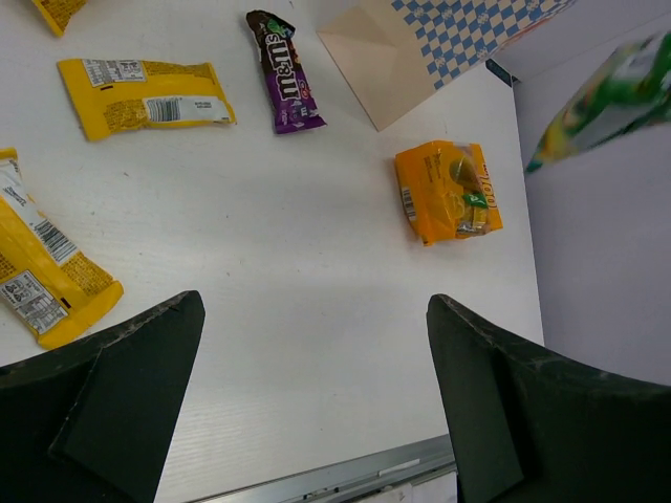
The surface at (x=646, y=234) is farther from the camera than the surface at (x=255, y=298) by 12.9 in.
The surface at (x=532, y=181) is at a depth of 35.1 in.
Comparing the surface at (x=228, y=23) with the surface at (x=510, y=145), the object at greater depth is the surface at (x=510, y=145).
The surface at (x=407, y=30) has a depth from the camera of 18.2 in.
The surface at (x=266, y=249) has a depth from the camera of 16.5 in.
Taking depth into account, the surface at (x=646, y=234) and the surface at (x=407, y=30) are 23.2 in apart.
